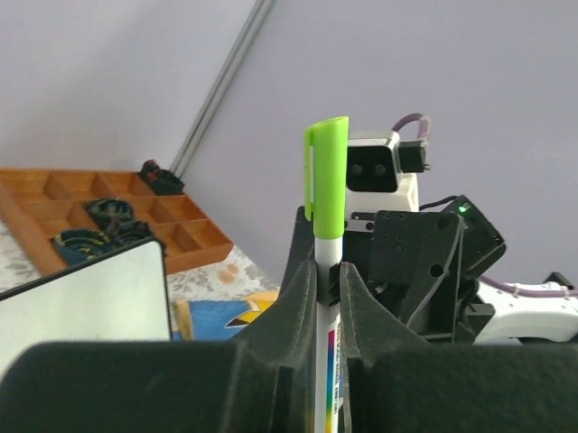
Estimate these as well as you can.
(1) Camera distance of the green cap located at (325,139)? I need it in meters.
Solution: 0.124 meters from the camera.
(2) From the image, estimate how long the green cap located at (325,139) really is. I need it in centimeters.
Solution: around 4.0 centimeters
